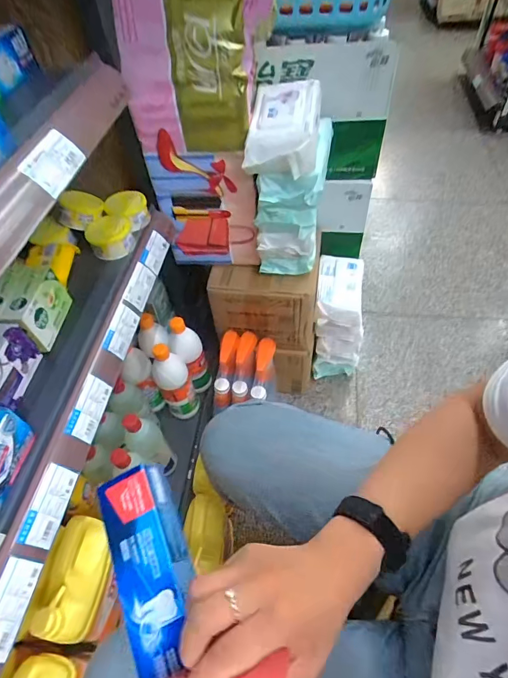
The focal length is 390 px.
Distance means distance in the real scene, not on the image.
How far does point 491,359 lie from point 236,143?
860 mm

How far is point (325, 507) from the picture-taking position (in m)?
0.48

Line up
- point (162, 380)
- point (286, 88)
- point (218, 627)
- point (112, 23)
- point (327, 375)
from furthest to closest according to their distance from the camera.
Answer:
point (327, 375)
point (162, 380)
point (286, 88)
point (112, 23)
point (218, 627)

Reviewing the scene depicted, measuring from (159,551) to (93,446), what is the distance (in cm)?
42.6

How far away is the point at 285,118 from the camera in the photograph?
1.851 feet

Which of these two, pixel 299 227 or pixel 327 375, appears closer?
pixel 299 227

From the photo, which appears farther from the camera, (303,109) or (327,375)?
(327,375)

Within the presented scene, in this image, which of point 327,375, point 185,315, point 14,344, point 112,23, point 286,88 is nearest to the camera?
point 14,344

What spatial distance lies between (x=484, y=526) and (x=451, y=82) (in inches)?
75.66

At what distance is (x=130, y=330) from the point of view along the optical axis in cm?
56.6

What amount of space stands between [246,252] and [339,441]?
0.42 metres

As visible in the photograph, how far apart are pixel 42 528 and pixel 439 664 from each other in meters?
0.38

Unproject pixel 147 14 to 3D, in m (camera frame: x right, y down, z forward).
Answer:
(-0.135, -0.410, 0.505)

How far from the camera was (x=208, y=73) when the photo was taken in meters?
0.54

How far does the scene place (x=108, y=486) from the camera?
0.34 metres

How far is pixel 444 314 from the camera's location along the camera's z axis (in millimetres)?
1151

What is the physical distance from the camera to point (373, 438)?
53.8 centimetres

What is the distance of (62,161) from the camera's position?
0.40m

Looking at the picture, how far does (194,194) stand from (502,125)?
1579 millimetres

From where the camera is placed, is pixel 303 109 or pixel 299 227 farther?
pixel 299 227

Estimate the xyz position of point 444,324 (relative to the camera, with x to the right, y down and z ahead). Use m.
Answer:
(0.550, -0.041, 1.134)

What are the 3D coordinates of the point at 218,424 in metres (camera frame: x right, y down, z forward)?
(-0.051, 0.124, 0.568)

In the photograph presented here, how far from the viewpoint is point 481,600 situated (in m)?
0.27
